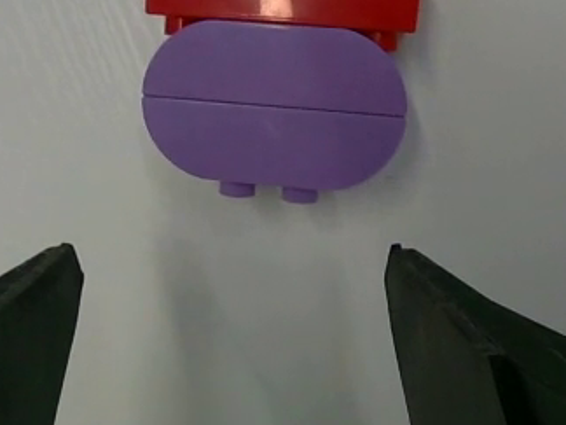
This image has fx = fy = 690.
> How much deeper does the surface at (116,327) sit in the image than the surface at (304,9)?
Approximately 2.2 in
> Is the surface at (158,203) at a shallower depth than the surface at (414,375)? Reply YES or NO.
NO
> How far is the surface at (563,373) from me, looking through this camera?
Approximately 3.3 in
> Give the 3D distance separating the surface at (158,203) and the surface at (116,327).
Approximately 1.7 in
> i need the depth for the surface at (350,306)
Approximately 7.9 in
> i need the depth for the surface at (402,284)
Approximately 5.5 in
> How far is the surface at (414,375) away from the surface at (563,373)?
Approximately 2.0 in
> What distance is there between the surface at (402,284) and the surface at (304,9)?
Approximately 2.6 in
